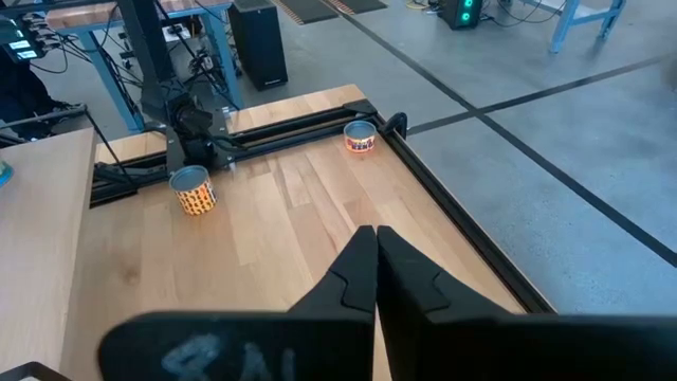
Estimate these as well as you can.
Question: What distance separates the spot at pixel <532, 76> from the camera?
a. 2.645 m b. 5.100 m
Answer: a

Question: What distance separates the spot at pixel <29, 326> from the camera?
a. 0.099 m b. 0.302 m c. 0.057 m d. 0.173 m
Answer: b

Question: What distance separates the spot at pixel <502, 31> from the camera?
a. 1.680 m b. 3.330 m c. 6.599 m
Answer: b

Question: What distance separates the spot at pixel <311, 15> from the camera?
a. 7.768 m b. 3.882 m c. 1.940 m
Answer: b

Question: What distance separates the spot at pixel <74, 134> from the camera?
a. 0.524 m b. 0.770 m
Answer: a

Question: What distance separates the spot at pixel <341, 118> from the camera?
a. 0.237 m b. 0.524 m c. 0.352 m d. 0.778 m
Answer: d

